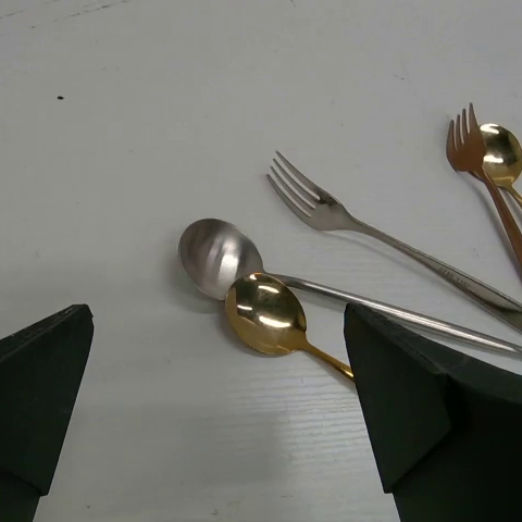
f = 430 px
With the camera looking straight north, which compass direction, east or west, leads from the silver fork at pixel (x=313, y=206) toward the silver spoon at pixel (x=218, y=252)? -> west
If the picture were reflected across its vertical centre line, is the silver spoon at pixel (x=218, y=252) then to the right or left of the silver fork at pixel (x=313, y=206)? -> right
In a top-to-bottom list of what's in the photo, would the silver fork at pixel (x=313, y=206) be placed ahead of the gold spoon at pixel (x=265, y=314)? -> yes
